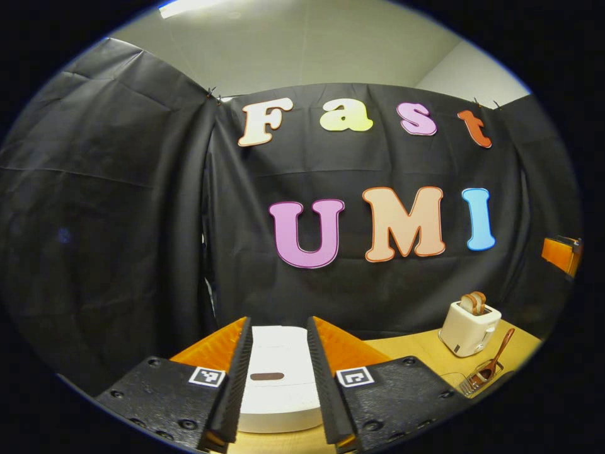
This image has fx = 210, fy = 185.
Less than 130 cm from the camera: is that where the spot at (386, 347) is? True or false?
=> true
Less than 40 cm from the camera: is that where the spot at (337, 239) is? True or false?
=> false
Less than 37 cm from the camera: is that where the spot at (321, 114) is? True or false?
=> false
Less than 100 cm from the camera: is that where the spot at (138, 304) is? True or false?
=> true
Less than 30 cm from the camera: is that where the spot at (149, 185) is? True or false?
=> false
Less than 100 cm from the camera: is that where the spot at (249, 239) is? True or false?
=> true
